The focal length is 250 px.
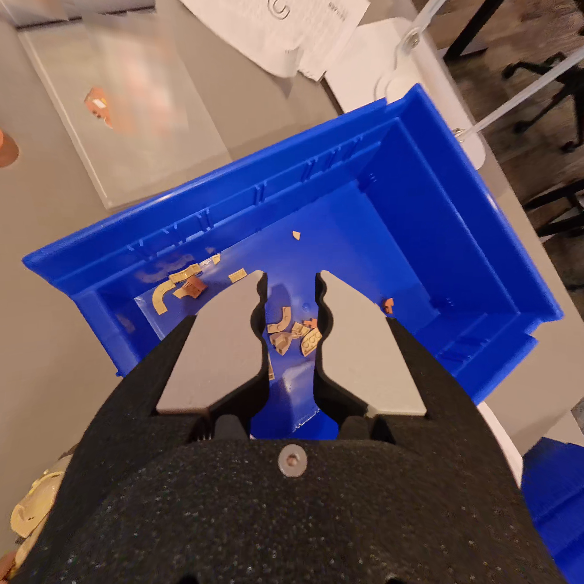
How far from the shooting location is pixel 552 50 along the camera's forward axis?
169.4cm

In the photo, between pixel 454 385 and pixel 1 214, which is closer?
pixel 454 385

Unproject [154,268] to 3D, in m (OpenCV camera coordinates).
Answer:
(-0.108, -0.019, 0.193)

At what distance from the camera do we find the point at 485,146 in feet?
1.095

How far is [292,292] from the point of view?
0.813 ft

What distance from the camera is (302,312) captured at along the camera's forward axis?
0.248m

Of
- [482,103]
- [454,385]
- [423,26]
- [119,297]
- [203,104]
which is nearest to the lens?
[454,385]

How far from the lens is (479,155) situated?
1.066 ft

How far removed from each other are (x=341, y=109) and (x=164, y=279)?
279 mm

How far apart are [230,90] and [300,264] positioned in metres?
0.202

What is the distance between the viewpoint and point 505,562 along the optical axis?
0.038m

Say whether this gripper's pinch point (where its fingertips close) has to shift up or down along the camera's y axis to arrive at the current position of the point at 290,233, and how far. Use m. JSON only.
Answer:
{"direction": "up", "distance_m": 0.051}

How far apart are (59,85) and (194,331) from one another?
304 millimetres

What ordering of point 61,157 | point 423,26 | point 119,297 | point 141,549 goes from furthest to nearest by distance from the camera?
point 423,26, point 61,157, point 119,297, point 141,549

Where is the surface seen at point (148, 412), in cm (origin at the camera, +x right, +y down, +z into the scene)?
(-3.6, 3.0, 6.2)

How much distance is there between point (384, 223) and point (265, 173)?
165 mm

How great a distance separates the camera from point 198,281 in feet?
0.729

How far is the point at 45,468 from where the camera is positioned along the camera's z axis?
19.1 centimetres

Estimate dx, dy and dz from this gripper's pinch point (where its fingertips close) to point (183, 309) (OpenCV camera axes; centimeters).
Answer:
(-9.9, 2.5, 8.0)

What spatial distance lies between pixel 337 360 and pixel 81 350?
0.233 meters

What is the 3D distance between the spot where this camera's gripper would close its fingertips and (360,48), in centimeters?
34.1

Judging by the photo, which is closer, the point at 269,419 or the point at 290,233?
the point at 269,419

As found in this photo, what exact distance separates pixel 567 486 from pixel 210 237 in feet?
1.483

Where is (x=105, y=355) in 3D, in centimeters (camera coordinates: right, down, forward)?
(-16.0, 5.4, 20.9)

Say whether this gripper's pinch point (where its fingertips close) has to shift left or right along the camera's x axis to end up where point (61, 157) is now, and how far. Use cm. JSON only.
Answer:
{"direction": "left", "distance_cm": 20.7}

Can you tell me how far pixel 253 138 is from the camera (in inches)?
10.36
